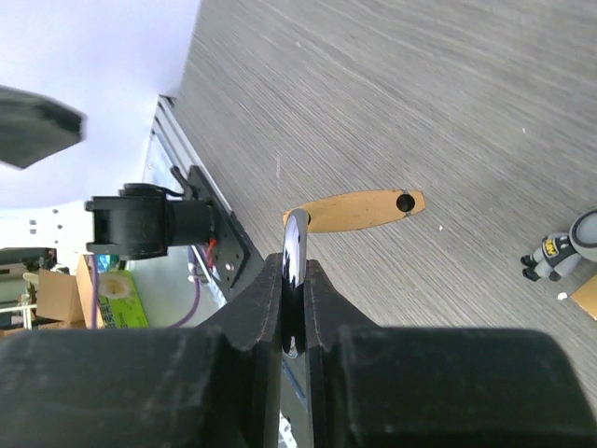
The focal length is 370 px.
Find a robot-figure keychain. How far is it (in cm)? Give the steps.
Position in the image: (561, 251)
Edge pixels: (554, 232), (575, 266)
Size in pixels = sqrt((575 - 554)^2 + (266 - 232)^2) = 40 px
Actual size ≈ 1.9 cm
Distance from the camera = focal length * actual size / size in pixels = 370 * 1.9 / 40 = 17.6 cm
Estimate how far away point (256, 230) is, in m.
0.436
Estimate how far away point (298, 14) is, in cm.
36.3
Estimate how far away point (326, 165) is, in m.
0.338
